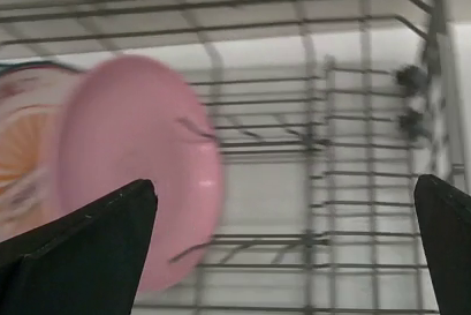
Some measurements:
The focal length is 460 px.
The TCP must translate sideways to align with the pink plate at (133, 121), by 13.7cm left.
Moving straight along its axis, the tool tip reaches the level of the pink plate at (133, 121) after 17.3cm.
